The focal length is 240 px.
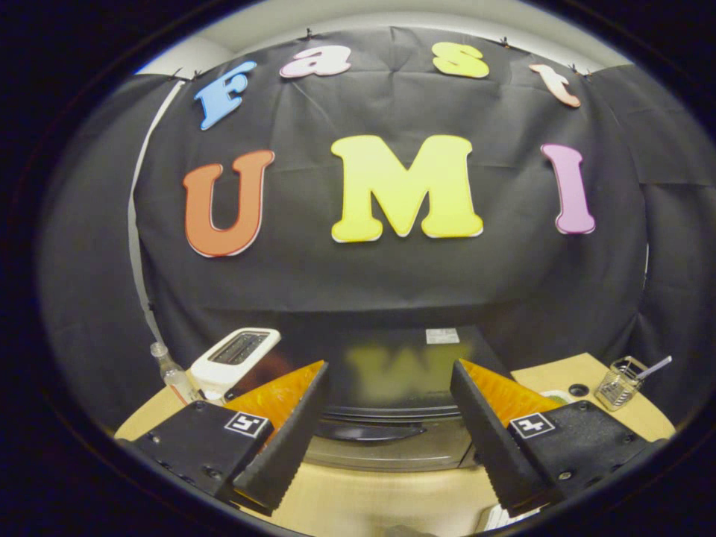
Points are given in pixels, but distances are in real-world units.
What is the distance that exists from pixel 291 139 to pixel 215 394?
65.0cm

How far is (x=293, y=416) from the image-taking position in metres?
0.082

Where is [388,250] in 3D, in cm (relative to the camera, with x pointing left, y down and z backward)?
(-6.5, -4.5, -51.7)

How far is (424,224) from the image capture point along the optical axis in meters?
0.503

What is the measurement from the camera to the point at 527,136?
422mm

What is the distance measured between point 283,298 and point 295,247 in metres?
0.139

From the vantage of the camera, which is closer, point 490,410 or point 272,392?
point 490,410

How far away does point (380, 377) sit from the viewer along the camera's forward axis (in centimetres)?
24.2

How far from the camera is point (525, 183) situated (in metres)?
0.447

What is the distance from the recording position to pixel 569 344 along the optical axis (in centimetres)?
46.1

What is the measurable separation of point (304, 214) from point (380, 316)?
31.4cm

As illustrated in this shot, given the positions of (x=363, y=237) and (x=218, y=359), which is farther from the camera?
(x=363, y=237)

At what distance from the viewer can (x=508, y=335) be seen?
48.9cm

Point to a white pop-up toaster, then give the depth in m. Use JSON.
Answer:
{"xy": [236, 359], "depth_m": 0.343}

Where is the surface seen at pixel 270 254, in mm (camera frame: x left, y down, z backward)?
(209, -37, -542)

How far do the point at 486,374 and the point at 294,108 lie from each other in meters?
0.751

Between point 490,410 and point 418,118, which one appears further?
point 418,118

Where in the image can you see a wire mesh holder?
(617, 384)

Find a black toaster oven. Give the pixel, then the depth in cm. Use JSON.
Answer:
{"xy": [396, 373], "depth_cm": 24.6}

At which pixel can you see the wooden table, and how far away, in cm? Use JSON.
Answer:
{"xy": [567, 373], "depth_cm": 34.1}

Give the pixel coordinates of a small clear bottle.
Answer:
[172,373]

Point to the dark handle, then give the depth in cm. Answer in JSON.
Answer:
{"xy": [366, 430], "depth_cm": 16.9}

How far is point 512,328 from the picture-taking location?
0.486 m
